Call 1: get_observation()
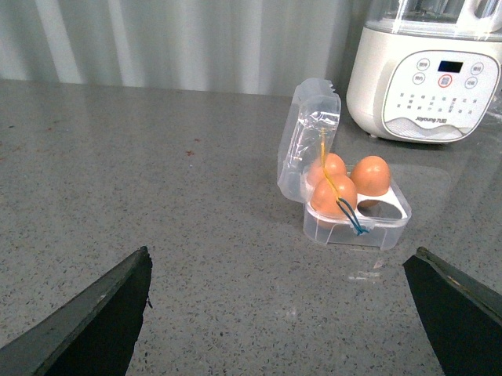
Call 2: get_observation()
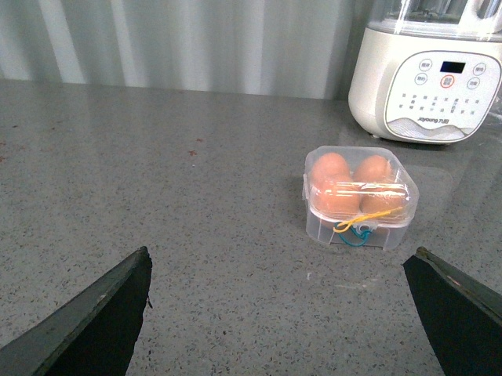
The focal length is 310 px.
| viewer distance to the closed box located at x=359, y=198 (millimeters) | 285 |
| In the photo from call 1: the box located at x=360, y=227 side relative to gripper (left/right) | right |
